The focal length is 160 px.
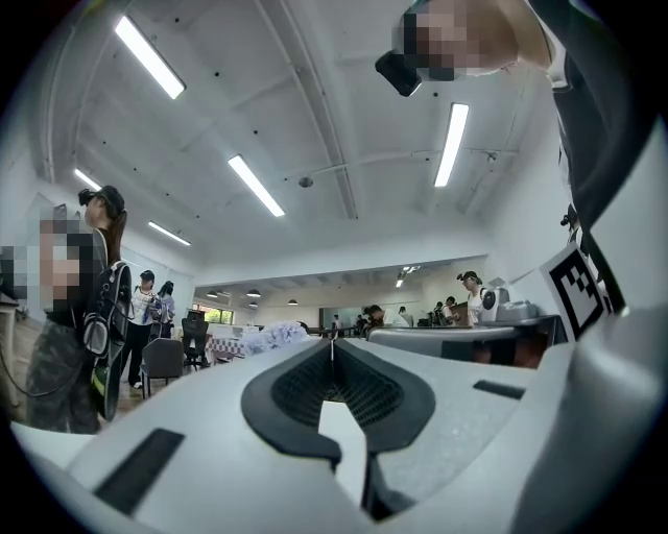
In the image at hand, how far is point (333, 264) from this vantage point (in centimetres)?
340.3

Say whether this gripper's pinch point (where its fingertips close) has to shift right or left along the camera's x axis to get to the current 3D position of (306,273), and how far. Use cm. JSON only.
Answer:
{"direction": "left", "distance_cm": 58.8}

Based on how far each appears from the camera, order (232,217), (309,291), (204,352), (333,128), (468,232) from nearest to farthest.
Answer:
1. (333,128)
2. (204,352)
3. (468,232)
4. (232,217)
5. (309,291)

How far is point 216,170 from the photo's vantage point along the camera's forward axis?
7.935 ft

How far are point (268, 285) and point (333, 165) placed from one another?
15.650 ft

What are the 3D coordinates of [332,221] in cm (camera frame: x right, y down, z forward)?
(0.9, -106.5, 377.6)

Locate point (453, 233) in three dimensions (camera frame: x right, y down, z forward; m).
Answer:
(2.637, -0.691, 2.884)

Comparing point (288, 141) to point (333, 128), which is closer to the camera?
point (333, 128)

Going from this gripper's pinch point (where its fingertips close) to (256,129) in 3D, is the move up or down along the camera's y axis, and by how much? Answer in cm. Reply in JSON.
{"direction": "up", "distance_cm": 215.1}

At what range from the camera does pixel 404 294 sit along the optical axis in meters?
5.192

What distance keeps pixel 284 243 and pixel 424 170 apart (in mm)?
3509

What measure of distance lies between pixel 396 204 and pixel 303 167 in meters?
2.131

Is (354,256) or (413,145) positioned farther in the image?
(354,256)

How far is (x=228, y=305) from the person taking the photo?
5315 millimetres

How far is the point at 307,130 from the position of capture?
76.51 inches

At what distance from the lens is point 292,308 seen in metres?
5.304

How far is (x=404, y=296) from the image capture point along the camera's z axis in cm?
516.9

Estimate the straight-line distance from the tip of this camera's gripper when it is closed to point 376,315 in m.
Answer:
3.036

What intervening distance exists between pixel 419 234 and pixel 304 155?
9.006 ft

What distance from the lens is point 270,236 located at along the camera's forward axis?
13.632ft

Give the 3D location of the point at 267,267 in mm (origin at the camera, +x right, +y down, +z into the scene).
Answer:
(-1643, 70, 3845)

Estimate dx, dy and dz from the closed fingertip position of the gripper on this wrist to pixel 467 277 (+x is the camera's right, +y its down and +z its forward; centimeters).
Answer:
(192.4, 13.5, 173.1)

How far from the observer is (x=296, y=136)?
2.017 metres

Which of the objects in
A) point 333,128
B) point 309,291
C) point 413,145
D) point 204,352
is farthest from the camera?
point 309,291

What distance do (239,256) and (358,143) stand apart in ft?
13.698

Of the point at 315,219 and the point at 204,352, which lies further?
the point at 315,219

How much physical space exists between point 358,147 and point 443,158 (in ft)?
4.136
